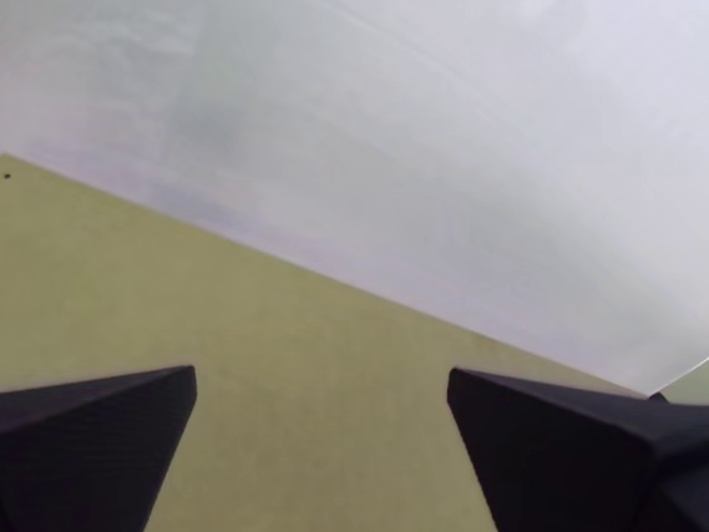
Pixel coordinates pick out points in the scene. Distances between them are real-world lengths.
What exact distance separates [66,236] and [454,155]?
0.412 metres

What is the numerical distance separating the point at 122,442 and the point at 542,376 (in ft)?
1.935

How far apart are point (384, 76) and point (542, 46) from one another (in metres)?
0.172

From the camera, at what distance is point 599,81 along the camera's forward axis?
394mm

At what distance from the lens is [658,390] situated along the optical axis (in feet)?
3.296

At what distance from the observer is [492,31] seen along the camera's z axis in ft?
1.199

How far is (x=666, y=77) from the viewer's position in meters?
0.376

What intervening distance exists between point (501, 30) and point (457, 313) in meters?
0.454

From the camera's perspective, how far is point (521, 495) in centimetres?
7.3

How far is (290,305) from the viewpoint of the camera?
40.2 centimetres

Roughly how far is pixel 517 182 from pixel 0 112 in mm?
678

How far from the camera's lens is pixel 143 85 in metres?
0.398

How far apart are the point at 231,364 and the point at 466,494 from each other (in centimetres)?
26.1

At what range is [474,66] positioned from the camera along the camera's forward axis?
15.57 inches

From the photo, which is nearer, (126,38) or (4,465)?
(4,465)

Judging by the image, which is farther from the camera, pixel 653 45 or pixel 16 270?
pixel 653 45

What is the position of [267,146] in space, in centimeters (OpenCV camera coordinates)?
(-9.7, -13.6, 46.7)

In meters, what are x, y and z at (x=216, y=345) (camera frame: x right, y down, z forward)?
(-0.113, 0.066, 0.336)

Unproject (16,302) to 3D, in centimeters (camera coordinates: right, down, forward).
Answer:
(-25.8, 2.8, 25.6)

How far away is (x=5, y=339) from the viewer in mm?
236

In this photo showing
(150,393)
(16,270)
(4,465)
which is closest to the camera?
(4,465)

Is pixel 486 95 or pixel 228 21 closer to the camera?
pixel 228 21

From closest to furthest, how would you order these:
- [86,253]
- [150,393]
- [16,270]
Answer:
[150,393], [16,270], [86,253]
